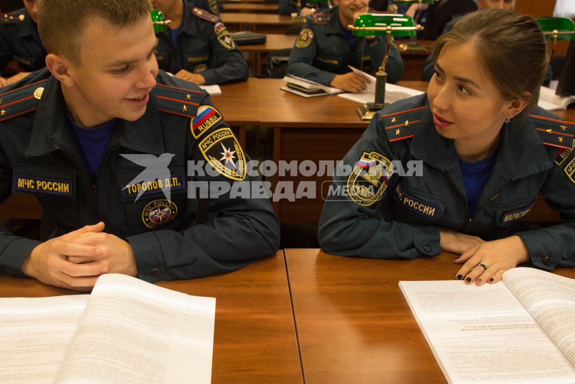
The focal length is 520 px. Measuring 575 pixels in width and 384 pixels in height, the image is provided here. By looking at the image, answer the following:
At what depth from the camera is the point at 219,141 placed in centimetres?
120

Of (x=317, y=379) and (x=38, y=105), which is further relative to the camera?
(x=38, y=105)

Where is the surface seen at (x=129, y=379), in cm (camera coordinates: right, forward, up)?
(-21, 70, -25)

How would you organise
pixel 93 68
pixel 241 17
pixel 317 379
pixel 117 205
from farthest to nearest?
pixel 241 17 > pixel 117 205 > pixel 93 68 > pixel 317 379

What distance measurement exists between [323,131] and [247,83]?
2.48 feet

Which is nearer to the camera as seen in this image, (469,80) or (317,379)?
(317,379)

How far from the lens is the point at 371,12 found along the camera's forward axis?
12.1ft

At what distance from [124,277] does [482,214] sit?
853 millimetres

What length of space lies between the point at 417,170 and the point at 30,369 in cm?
92

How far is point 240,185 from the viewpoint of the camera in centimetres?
117

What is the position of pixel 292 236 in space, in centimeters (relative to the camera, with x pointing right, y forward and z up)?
(2, 260, -22)

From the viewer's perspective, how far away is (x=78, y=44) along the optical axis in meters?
0.99

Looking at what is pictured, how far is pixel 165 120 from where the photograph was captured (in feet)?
3.89

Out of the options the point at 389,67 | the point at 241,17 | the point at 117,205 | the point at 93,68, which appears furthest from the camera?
the point at 241,17

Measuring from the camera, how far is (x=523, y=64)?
1.11m

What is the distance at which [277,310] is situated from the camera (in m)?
0.93

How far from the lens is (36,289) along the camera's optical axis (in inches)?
37.4

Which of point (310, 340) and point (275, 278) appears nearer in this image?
point (310, 340)

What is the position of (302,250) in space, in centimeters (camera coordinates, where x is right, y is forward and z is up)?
(3, 117, -13)

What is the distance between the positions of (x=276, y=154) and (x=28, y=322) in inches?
57.2

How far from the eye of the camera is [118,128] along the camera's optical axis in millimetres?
1122

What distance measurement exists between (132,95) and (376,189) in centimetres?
59

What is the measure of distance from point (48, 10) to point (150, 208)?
0.48 meters
